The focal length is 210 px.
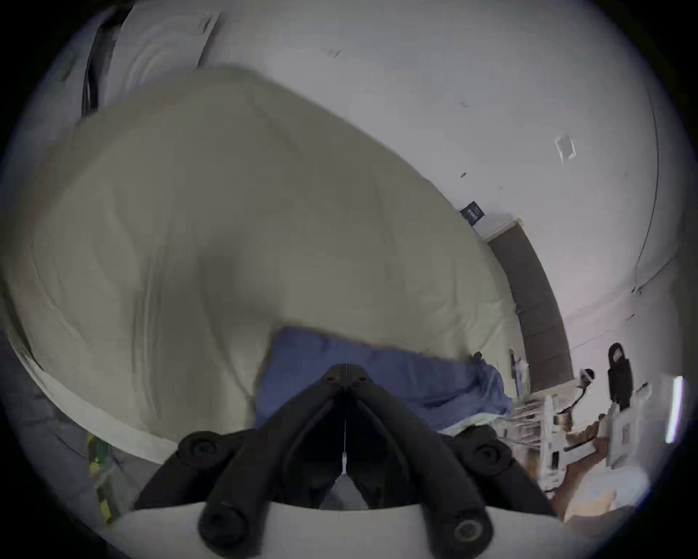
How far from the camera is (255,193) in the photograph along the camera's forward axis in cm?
28.5

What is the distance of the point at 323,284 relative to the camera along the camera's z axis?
0.957 ft

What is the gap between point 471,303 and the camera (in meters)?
0.606

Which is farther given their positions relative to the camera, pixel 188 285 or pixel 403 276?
pixel 403 276

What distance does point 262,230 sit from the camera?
0.873 feet

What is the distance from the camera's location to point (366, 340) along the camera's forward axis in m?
0.296

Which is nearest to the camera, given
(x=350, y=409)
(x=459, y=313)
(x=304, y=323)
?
(x=350, y=409)

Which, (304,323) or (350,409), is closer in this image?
(350,409)

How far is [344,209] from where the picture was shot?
1.297 feet

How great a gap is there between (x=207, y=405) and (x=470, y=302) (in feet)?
2.311

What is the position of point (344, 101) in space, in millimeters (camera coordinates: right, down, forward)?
(-24, -864, 751)

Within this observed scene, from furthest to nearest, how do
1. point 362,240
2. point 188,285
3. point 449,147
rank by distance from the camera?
1. point 449,147
2. point 362,240
3. point 188,285

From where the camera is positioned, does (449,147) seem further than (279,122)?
Yes

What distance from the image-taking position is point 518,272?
1.051 meters

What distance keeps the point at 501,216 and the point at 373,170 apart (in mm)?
1233

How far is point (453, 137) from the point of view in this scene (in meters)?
0.842

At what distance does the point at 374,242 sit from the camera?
0.408 m

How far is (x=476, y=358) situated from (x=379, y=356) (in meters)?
0.359

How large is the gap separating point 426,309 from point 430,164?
974 mm

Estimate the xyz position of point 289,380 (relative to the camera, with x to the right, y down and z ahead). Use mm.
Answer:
(-66, 111, 204)

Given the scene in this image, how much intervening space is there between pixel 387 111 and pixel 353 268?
940 millimetres

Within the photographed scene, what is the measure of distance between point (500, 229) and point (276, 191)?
1.612m

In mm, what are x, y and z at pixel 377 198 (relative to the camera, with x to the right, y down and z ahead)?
(71, -210, 500)
